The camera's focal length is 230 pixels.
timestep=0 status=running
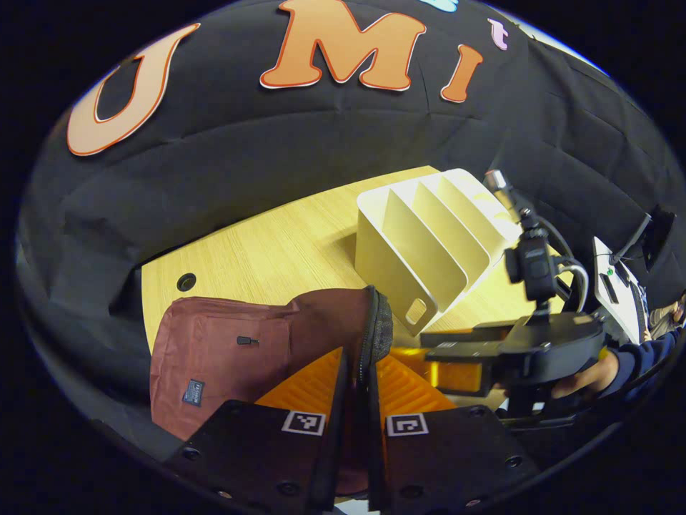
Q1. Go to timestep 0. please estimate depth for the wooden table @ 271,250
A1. About 548 mm from the camera.

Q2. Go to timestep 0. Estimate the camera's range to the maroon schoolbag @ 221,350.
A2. I'd say 286 mm.

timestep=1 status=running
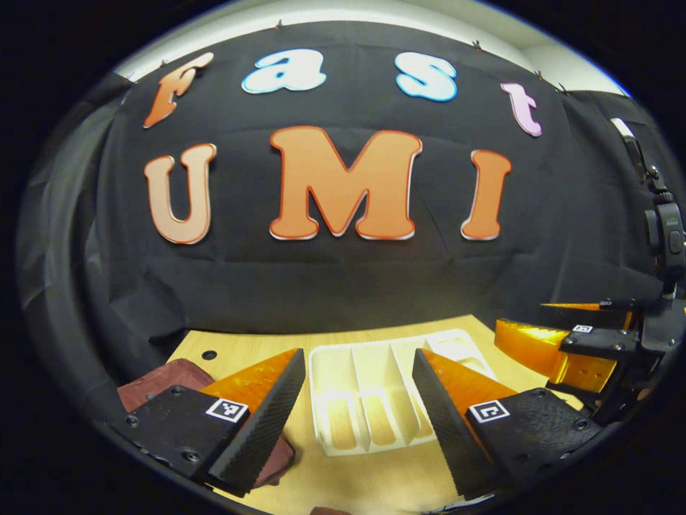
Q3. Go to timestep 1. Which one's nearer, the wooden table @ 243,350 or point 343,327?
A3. Looks like the wooden table @ 243,350.

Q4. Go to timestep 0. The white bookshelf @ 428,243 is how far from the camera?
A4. Close to 385 mm.

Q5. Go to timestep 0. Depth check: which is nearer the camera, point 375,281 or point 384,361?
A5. Point 384,361, it seems.

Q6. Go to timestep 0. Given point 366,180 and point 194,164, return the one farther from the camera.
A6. Point 366,180 is deeper.

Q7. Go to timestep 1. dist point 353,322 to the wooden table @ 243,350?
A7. I'd say 396 mm.

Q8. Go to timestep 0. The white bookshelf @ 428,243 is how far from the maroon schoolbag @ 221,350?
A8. Best guess: 401 mm.

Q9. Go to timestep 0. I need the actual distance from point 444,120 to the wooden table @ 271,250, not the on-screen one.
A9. Close to 663 mm.

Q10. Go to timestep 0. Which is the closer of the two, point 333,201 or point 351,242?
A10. It looks like point 351,242 is nearer.

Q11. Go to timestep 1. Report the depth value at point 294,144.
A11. 482 mm from the camera.

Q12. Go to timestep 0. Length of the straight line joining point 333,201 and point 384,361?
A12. roughly 639 mm

